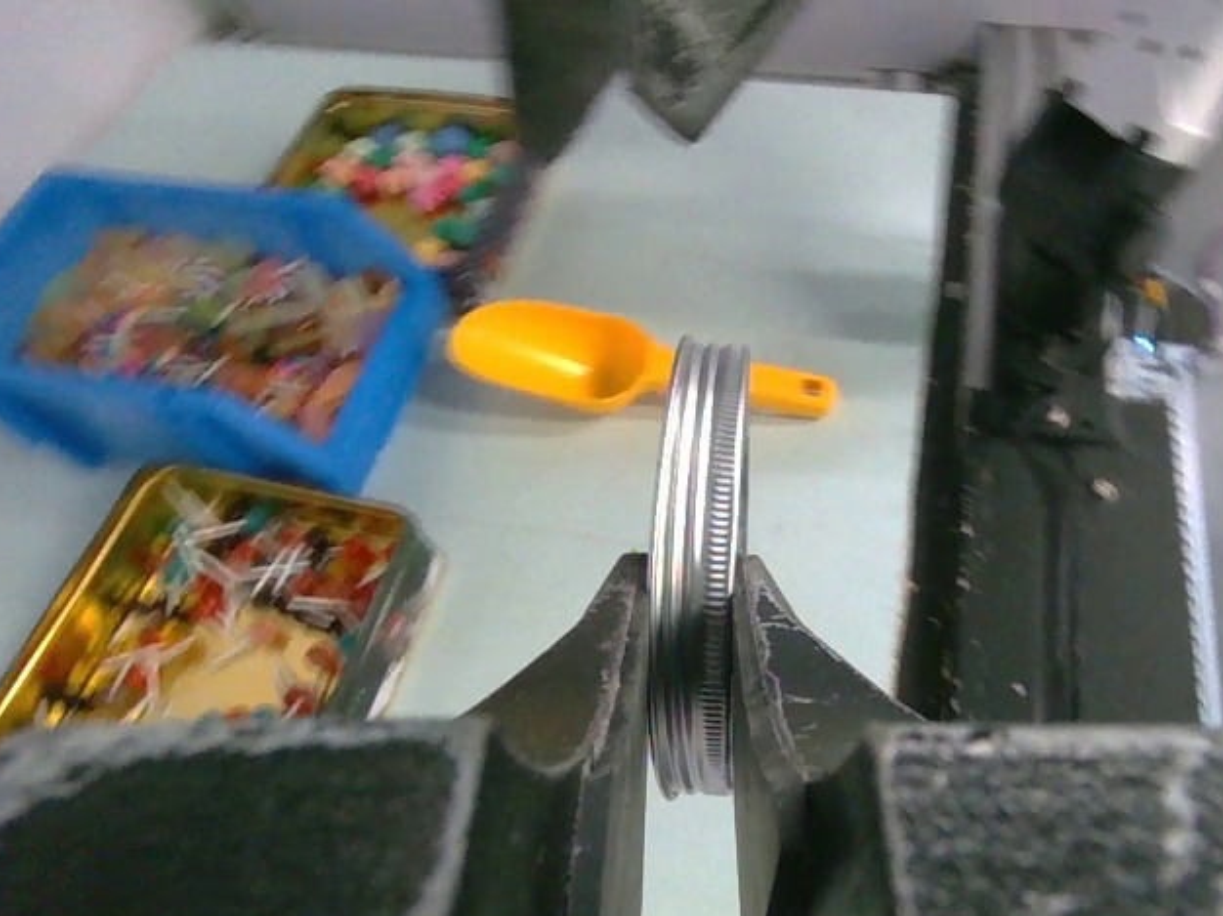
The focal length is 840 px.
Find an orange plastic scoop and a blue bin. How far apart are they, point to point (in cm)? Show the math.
Orange plastic scoop: pixel (561, 352), depth: about 51.9 cm
Blue bin: pixel (108, 418), depth: about 45.6 cm
Difference across the image: about 24.2 cm
Depth difference = 51.9 - 45.6 = 6.3 cm
Distance = sqrt(difference across the image^2 + depth difference^2) = sqrt(24.2^2 + 6.3^2) = 25.0 cm
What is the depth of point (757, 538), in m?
0.48
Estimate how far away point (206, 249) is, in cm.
51.8
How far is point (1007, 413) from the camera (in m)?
0.50
